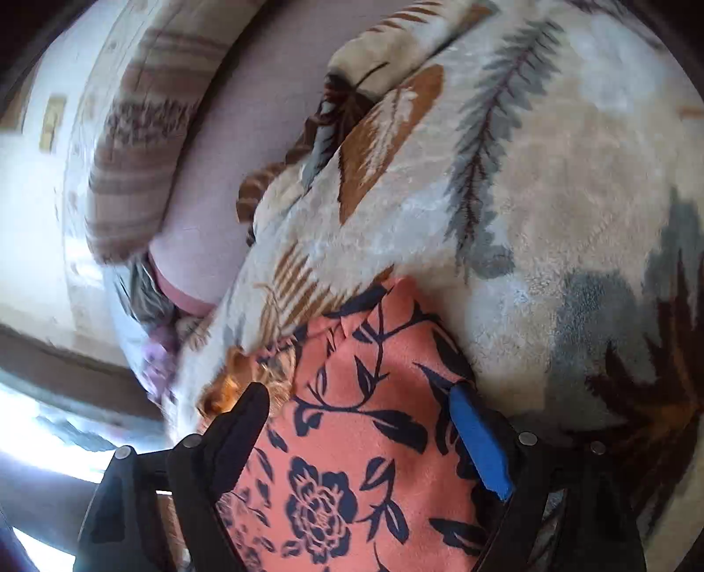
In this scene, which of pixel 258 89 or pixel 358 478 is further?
pixel 258 89

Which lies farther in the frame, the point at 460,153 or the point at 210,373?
the point at 210,373

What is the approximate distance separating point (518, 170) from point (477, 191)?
0.94 inches

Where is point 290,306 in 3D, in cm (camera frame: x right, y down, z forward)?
(-5.6, -0.2, 22.3)

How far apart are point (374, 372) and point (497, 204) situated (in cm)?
9.3

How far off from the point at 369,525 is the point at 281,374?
0.122 metres

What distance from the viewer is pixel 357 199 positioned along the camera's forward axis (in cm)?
19.2

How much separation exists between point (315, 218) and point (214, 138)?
0.683 feet

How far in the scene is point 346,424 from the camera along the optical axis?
0.393 feet

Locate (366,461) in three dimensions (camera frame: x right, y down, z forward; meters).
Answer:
(0.004, 0.067, 0.106)

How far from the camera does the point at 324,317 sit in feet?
0.538

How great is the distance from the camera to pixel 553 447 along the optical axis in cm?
6.2

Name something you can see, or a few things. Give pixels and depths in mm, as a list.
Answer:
- bed (549,219): 81 mm

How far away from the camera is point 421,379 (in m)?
0.103

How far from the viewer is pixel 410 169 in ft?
0.507

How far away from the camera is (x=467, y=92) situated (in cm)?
12.7

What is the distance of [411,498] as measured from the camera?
0.086 meters

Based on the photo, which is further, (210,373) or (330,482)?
(210,373)
